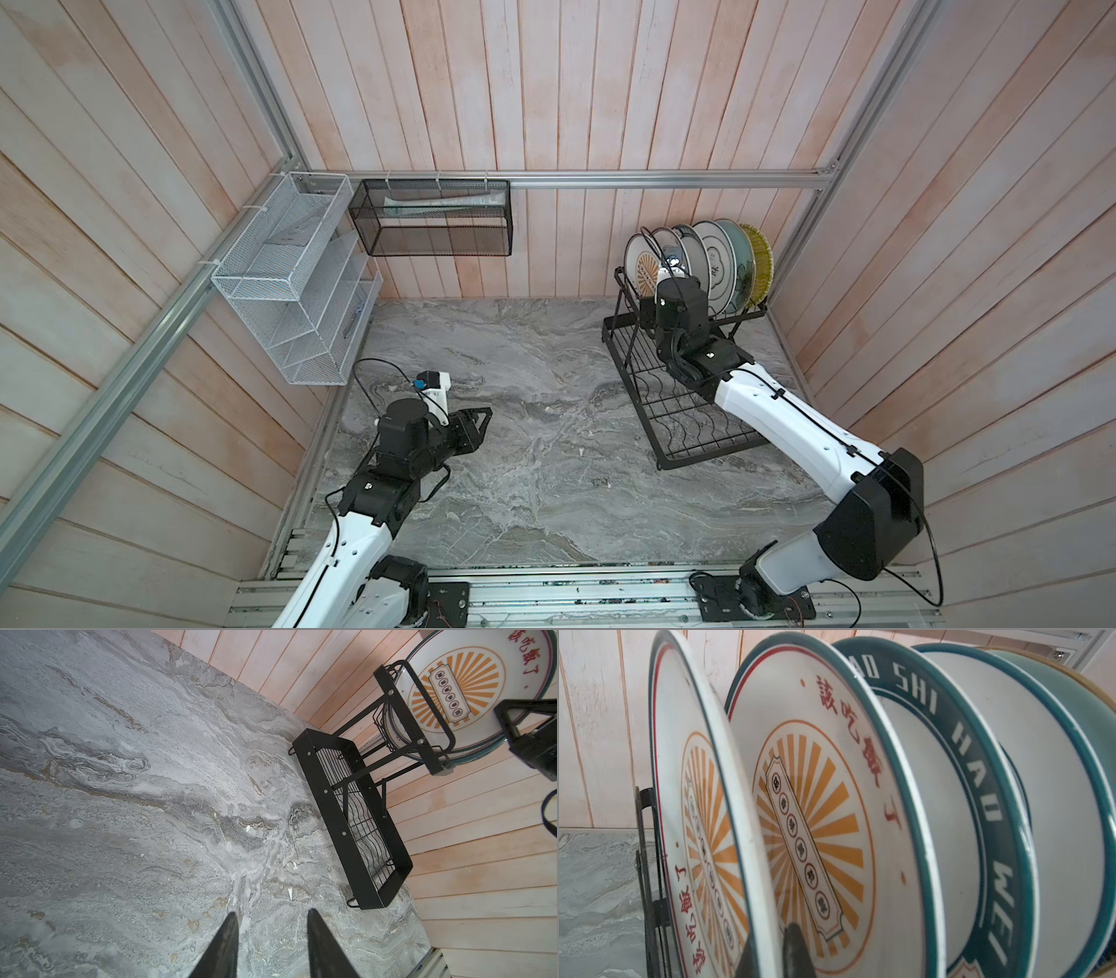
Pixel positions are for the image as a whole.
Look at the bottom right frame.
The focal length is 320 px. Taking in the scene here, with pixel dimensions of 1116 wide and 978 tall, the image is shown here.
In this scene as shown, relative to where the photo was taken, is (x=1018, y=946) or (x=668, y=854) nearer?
(x=1018, y=946)

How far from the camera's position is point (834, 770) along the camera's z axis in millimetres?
145

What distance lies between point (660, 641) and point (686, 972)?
0.17 m

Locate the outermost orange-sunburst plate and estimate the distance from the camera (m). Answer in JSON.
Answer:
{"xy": [704, 817], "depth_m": 0.148}

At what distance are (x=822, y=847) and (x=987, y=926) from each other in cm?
6.9

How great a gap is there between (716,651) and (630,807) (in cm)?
27.7

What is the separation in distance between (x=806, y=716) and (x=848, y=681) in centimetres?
4.9

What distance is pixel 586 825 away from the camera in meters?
0.45

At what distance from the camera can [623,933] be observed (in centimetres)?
37.4

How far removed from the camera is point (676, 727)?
0.15 meters

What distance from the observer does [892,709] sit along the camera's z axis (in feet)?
0.53

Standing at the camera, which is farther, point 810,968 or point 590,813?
point 590,813

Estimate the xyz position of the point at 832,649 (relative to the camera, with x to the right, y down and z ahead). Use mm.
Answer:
(-2, -52, 110)

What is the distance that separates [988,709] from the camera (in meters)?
0.18

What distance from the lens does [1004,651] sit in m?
0.20

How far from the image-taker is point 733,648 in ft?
1.16

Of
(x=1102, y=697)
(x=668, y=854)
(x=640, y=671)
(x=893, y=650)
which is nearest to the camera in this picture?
(x=893, y=650)

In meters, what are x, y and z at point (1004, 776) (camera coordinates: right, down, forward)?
(0.050, -0.009, 0.112)
